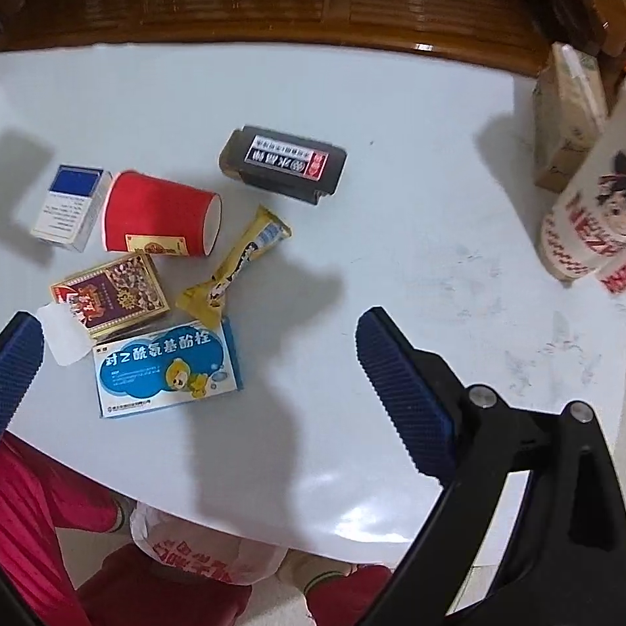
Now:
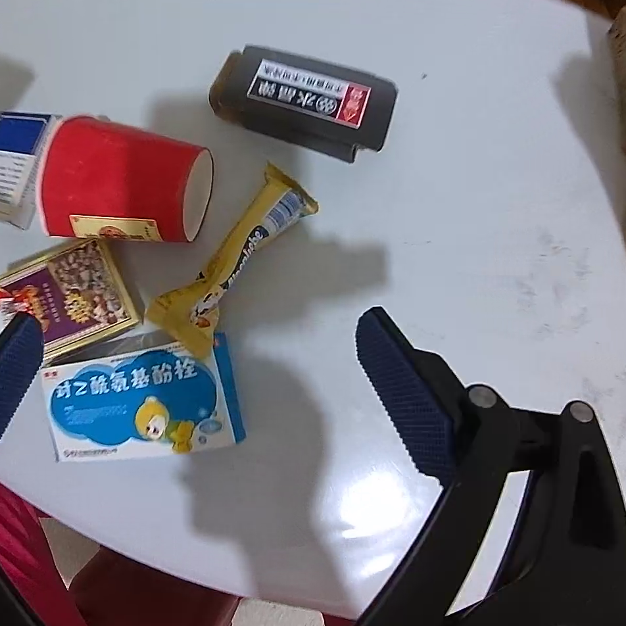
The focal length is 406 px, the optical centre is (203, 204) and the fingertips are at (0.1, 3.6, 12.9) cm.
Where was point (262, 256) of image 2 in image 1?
[253, 266]
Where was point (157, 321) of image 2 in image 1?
[183, 307]
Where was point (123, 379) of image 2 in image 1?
[158, 347]
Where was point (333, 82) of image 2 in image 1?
[302, 150]
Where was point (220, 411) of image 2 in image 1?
[226, 365]
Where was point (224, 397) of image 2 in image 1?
[229, 355]
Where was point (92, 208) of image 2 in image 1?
[141, 231]
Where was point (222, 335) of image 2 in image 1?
[226, 317]
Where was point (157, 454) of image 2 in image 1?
[180, 400]
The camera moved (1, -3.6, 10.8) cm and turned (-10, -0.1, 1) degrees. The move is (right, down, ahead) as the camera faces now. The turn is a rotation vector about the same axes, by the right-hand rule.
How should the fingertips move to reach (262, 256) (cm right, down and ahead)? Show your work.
Match in image 1: (253, 266)
Lens distortion: small
With the camera's turn undone = (253, 266) rotated by (10, 0.1, -1) degrees = (254, 194)
Shift in y = 194 - 256 = -62 px
Pixels from centre = 194 - 204 = -10 px
Depth = (focal length * move down - pixels from centre * move ahead) / shift = (406 * (-3.6) - (-10) * 10.8) / (-62) = (-1461.6 - (-108)) / (-62) = -1353.6 / (-62) = 21.8 cm
Right of the camera = (x - centre x) * depth / focal length = (262 - 203) * 21.8 / 406 = 3.2 cm
Down from the camera = (y - centre y) * depth / focal length = (256 - 204) * 21.8 / 406 = 2.8 cm
From the fingertips = (right, down, depth) - fingertips = (3.2, 2.8, 21.8) - (0.1, 3.6, 12.9) = (3.1, -0.8, 8.9) cm
Would the fingertips close on that exact spot? no
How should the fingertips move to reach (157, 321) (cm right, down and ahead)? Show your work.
Match in image 1: (183, 307)
Lens distortion: small
With the camera's turn undone = (183, 307) rotated by (10, 0.1, -1) degrees = (185, 234)
Shift in y = 234 - 321 = -87 px
Pixels from centre = 234 - 204 = 30 px
Depth = (focal length * move down - pixels from centre * move ahead) / shift = (406 * (-3.6) - 30 * 10.8) / (-87) = (-1461.6 - 324) / (-87) = -1785.6 / (-87) = 20.5 cm
Right of the camera ≈ -2.4 cm
Down from the camera ≈ 6.2 cm
From the fingertips = (right, down, depth) - fingertips = (-2.4, 6.2, 20.5) - (0.1, 3.6, 12.9) = (-2.5, 2.6, 7.6) cm
Would the fingertips close on that exact spot? no
